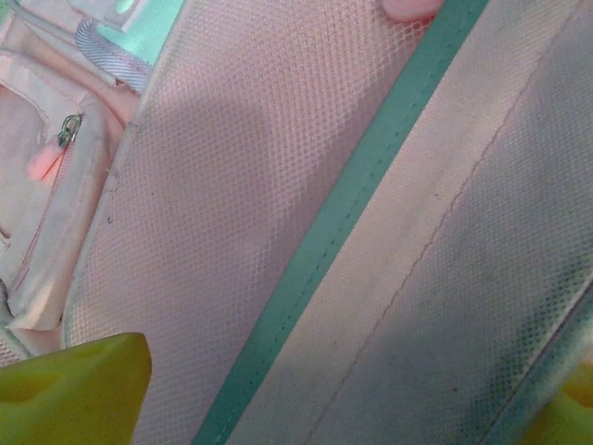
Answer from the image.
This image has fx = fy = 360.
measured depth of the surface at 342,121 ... 10 cm
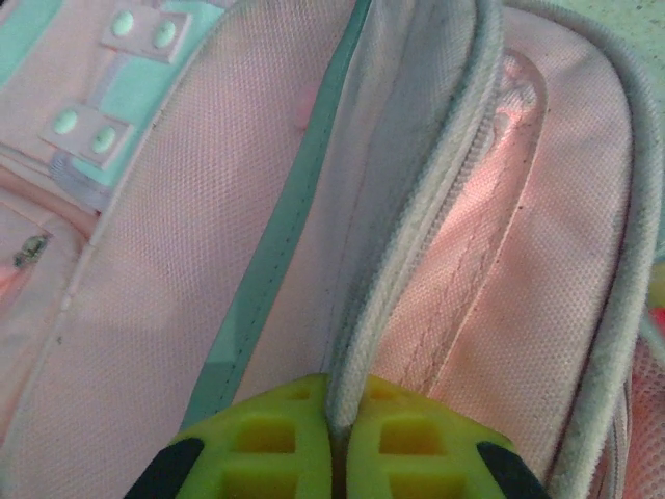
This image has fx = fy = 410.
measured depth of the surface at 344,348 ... 7 cm
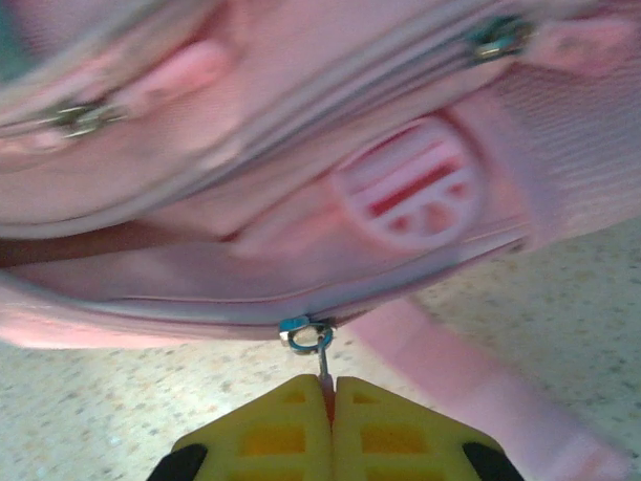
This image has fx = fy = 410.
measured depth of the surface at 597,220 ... 9 cm
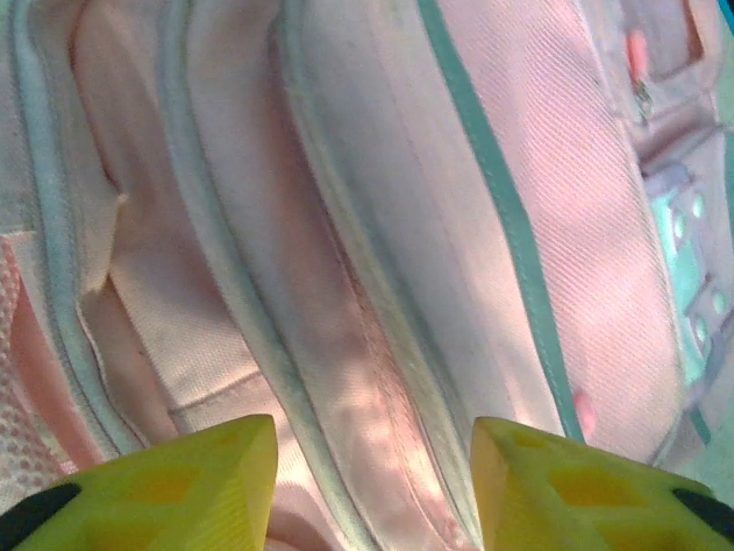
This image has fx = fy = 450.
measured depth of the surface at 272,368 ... 11 cm
